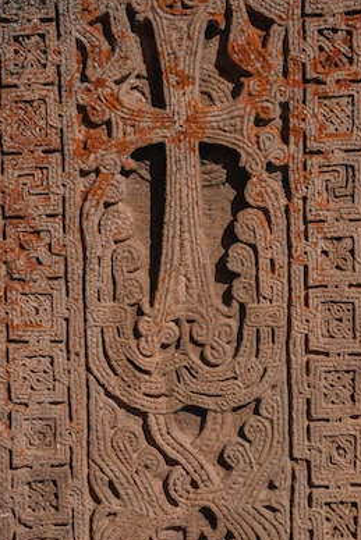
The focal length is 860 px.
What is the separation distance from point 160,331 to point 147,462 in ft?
1.39

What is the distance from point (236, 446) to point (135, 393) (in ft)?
1.17

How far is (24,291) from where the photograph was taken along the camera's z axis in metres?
2.62

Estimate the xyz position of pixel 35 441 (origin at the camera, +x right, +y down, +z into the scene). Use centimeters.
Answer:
(-45, 54, 270)

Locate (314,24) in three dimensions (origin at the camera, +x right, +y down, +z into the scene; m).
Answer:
(0.39, -0.72, 2.50)

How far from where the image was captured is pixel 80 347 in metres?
2.64

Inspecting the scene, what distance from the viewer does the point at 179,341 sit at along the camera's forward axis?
8.86ft

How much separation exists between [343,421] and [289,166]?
808mm

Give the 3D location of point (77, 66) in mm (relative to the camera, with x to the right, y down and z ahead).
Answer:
(-307, -607, 2537)

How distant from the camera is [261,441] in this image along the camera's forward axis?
2713mm

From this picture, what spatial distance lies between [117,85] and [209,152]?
347mm

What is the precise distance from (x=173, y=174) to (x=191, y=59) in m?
0.35

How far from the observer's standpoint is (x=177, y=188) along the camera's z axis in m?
2.62

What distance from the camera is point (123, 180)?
2.60 metres

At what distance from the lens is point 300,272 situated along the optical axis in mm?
2600

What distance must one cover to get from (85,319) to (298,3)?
1140mm

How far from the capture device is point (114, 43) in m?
2.54

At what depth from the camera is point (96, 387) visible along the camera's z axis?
8.79ft
